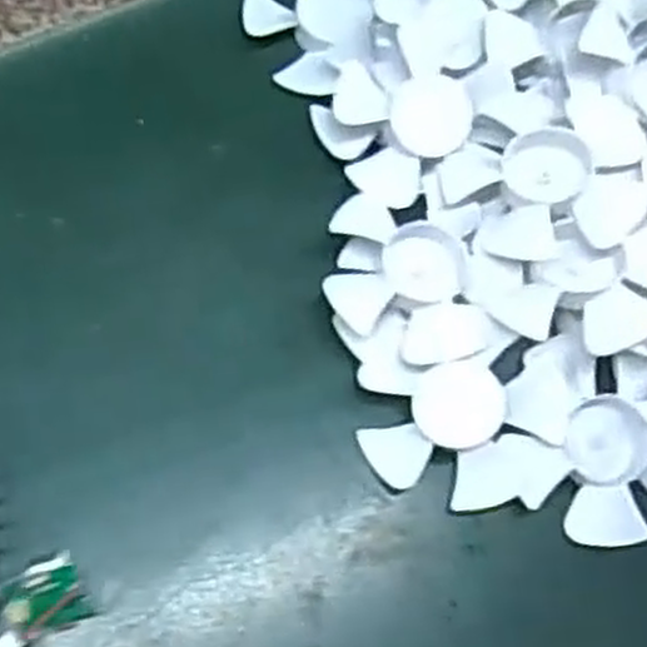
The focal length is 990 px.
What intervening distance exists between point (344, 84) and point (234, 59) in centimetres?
5.2

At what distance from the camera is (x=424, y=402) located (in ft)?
1.209

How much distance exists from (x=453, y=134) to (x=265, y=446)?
0.462 ft

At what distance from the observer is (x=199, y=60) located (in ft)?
1.364

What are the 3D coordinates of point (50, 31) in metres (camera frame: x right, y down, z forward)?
(-0.116, -0.124, 0.415)

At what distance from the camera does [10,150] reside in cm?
39.4

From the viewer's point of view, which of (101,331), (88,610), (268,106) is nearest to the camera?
(88,610)

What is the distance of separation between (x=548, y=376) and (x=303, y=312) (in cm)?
9.2

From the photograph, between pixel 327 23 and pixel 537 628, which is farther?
pixel 327 23

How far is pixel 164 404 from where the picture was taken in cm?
36.9

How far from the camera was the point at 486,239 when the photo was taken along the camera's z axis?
1.267 feet

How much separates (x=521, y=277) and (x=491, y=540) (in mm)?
98

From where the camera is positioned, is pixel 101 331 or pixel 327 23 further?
pixel 327 23

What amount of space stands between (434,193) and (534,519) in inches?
5.00

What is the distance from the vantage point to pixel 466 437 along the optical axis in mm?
368

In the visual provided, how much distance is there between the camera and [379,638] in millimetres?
354

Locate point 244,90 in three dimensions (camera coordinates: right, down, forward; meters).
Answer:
(-0.033, -0.096, 0.415)

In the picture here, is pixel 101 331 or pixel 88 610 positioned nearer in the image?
pixel 88 610

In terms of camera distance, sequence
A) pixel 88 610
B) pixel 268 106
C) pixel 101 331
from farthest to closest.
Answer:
pixel 268 106 > pixel 101 331 > pixel 88 610

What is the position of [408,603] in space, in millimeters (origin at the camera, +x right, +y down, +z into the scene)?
(30, 101, 359)

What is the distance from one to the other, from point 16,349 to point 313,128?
14.8 cm

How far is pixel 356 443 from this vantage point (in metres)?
0.374

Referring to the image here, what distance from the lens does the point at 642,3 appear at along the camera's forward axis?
419 mm
